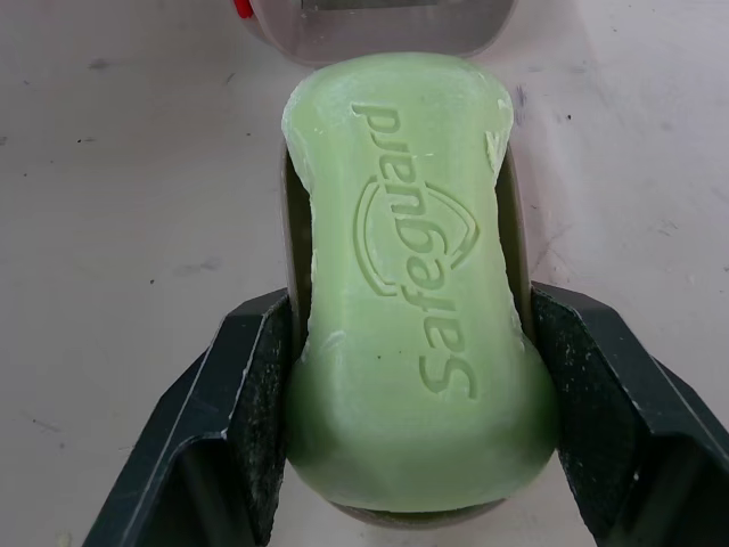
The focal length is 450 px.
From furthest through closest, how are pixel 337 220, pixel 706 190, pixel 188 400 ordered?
pixel 706 190 → pixel 337 220 → pixel 188 400

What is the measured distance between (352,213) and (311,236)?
15 mm

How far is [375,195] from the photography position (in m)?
0.081

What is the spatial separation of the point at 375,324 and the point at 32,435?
0.086 metres

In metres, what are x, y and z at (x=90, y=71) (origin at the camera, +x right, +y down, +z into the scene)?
(-0.085, -0.062, 0.134)

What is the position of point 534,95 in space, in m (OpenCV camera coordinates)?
(0.048, -0.051, 0.127)

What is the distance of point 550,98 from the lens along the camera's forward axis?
12.7cm

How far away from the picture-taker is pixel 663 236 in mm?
114

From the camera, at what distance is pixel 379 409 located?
2.70 inches

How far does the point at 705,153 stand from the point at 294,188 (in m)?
0.114

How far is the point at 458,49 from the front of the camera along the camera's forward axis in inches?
4.88

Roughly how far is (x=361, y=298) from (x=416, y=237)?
1.5 centimetres

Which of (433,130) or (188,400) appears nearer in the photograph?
(188,400)

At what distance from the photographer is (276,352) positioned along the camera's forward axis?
0.254 ft

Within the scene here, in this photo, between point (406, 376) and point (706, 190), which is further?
point (706, 190)

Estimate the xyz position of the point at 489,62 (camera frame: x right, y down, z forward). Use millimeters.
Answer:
(36, -62, 130)

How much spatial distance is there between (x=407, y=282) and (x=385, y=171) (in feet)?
0.072

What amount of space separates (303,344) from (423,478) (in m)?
0.033

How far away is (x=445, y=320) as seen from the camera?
0.240ft

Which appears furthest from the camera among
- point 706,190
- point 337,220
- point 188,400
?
point 706,190

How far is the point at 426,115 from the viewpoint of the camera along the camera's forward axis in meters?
0.087

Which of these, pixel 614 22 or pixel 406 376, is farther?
pixel 614 22

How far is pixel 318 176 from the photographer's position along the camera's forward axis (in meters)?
0.087
